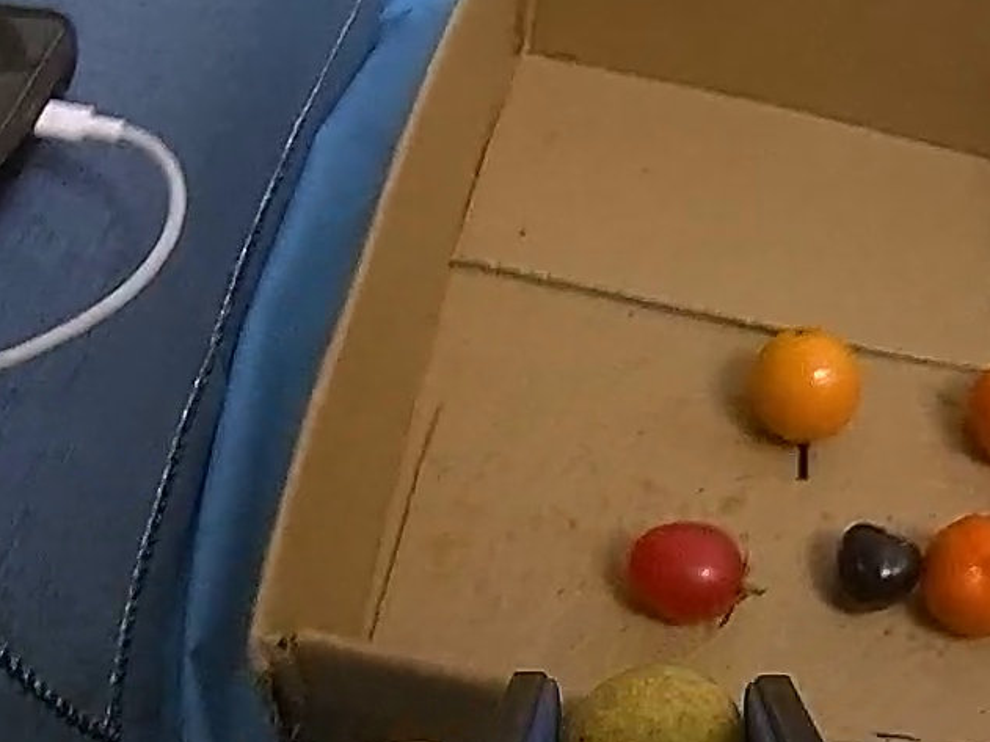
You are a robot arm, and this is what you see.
The real-world width of the tomato @ [684, 571] is close to 3.5 cm.
In terms of distance to the camera, between the dark round fruit @ [876, 563] and the cardboard box @ [702, 118] the larger belongs to the cardboard box.
